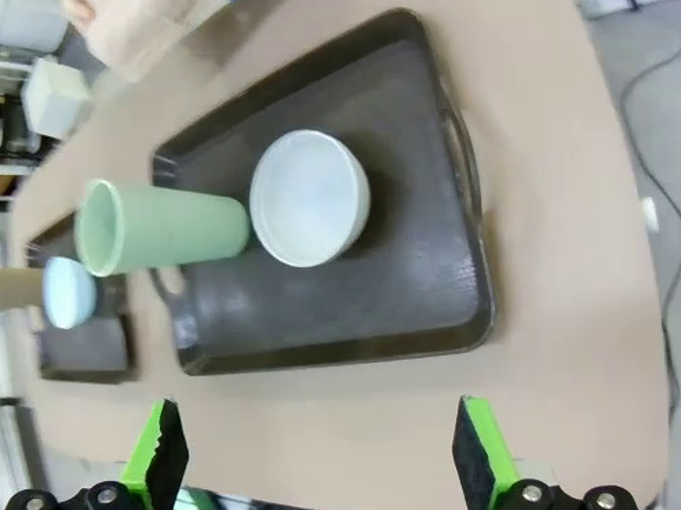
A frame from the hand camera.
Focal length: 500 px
Depth reading at point column 608, row 270, in mm? Answer in JSON. -> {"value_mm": 325}
depth of point column 48, row 130
Give it in mm. Answer in JSON. -> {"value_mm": 2332}
At what distance from the camera does point column 532, row 0 appear, in mm? Answer in JSON. -> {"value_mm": 344}
